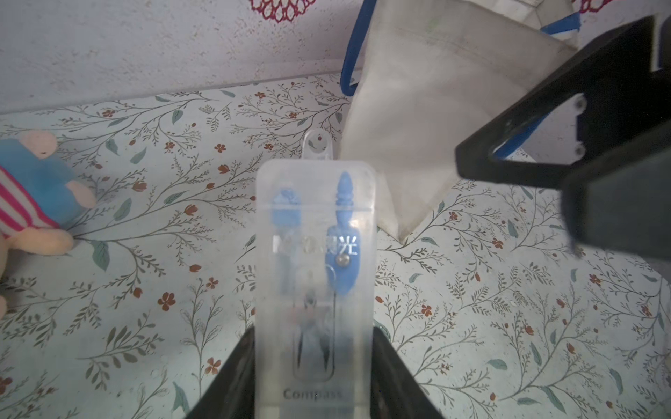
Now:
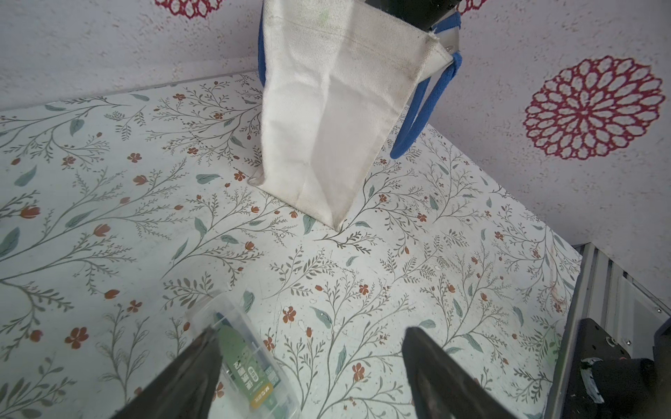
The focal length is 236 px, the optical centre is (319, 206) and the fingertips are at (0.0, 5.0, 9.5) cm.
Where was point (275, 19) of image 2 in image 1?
[382, 24]
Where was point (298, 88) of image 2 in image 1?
[389, 93]
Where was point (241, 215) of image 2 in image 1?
[308, 214]
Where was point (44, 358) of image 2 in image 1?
[142, 313]
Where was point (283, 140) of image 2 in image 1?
[364, 143]
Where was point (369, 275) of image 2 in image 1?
[433, 297]
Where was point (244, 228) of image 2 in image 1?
[309, 226]
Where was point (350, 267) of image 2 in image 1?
[412, 284]
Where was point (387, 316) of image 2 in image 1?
[450, 345]
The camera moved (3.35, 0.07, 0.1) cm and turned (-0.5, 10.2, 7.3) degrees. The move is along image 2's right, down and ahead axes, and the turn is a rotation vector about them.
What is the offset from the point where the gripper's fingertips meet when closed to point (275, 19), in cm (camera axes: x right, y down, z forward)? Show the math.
Match in image 1: (382, 24)
Lens distortion: small
Corrected for the turn = (382, 24) rotated by (0.5, -10.2, -7.3) degrees = (316, 21)
Disparity in x = 316 − 275 = 41 px
Pixels from centre = 316 − 319 = -3 px
Depth = (focal length × move right − pixels from centre × move ahead) / disparity = (236 × 3.35 − (-3) × 0.1) / 41 = (790.6 − (-0.3)) / 41 = 790.9 / 41 = 19.3 cm
Right of the camera ≈ -3.6 cm
Down from the camera ≈ -14.4 cm
Offset = (right, down, depth) − fingertips = (-3.6, -14.4, 19.3) − (0.0, 5.0, 9.5) = (-3.6, -19.4, 9.8) cm
Would closing now pinch that exact spot? no
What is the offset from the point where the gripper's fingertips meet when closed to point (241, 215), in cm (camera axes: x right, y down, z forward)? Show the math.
Match in image 1: (308, 214)
Lens distortion: small
Corrected for the turn = (308, 214) rotated by (0.5, -10.2, -7.3) degrees = (266, 216)
Disparity in x = 266 − 241 = 25 px
Pixels from centre = 266 − 319 = -53 px
Depth = (focal length × move right − pixels from centre × move ahead) / disparity = (236 × 3.35 − (-53) × 0.1) / 25 = (790.6 − (-5.3)) / 25 = 795.9 / 25 = 31.8 cm
Right of the camera = (x − centre x) × depth / focal length = (241 − 319) × 31.8 / 236 = -10.5 cm
Down from the camera = (y − centre y) × depth / focal length = (215 − 206) × 31.8 / 236 = 1.2 cm
Offset = (right, down, depth) − fingertips = (-10.5, 1.2, 31.8) − (0.0, 5.0, 9.5) = (-10.5, -3.8, 22.3) cm
Would closing now pinch that exact spot? no
